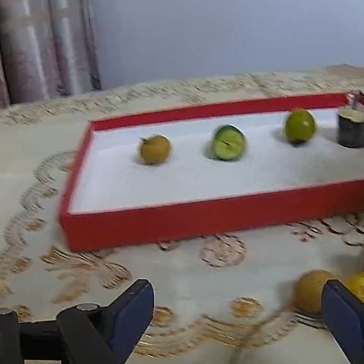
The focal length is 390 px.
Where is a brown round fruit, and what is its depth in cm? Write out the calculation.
Position in the image: (155, 149)
Edges: (136, 150), (171, 150)
Size in the image = 171 - 136 = 35 px
Real size: about 3.3 cm
Depth = focal length * real size / size in the image = 390 * 3.3 / 35 = 36.8 cm
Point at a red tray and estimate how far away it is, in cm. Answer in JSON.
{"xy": [242, 215], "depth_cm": 27.6}
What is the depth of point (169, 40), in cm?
120.7
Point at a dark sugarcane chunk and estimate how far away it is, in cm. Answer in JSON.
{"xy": [352, 130], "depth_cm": 38.5}
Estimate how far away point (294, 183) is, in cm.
34.2
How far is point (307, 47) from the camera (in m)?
1.153
